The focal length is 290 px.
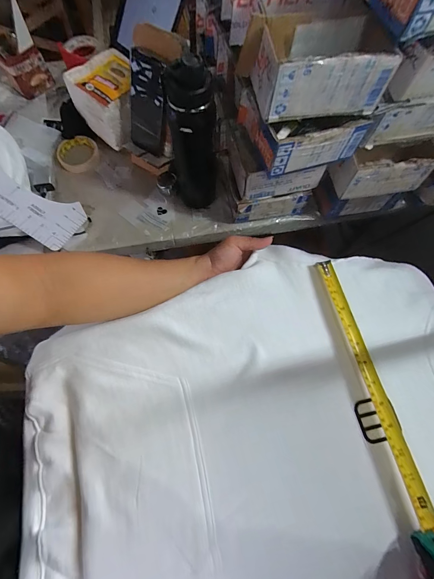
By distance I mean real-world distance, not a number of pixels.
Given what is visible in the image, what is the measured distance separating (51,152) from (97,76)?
225mm

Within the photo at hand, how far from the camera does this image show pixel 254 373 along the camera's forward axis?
0.383 metres

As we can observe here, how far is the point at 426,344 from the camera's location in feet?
1.314

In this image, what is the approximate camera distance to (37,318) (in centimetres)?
32.2

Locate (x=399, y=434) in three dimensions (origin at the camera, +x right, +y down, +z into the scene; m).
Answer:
(0.219, 0.174, 0.350)

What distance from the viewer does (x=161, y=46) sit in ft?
1.697

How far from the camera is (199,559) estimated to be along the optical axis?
1.022 ft

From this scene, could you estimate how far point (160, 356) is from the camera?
389 mm

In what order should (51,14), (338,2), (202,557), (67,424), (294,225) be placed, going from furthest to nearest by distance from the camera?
(51,14) → (294,225) → (338,2) → (67,424) → (202,557)

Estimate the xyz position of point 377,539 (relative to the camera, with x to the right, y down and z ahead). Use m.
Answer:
(0.179, 0.278, 0.325)

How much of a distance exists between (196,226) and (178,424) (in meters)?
0.400

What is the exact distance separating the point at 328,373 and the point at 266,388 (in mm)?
84

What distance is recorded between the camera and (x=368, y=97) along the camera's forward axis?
38.2 centimetres

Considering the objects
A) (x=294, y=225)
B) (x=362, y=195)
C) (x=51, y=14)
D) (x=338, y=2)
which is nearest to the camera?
(x=338, y=2)

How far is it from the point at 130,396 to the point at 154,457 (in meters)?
0.076

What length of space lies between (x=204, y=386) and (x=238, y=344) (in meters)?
0.070

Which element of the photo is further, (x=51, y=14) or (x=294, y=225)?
(x=51, y=14)

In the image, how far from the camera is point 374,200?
58.6cm

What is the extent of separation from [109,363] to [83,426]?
0.079 meters

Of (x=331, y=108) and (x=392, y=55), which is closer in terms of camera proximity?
(x=392, y=55)

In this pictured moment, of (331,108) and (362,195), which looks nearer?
(331,108)

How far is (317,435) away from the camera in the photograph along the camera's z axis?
0.356 metres

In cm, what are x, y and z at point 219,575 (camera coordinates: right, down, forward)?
(0.3, 30.0, 30.6)
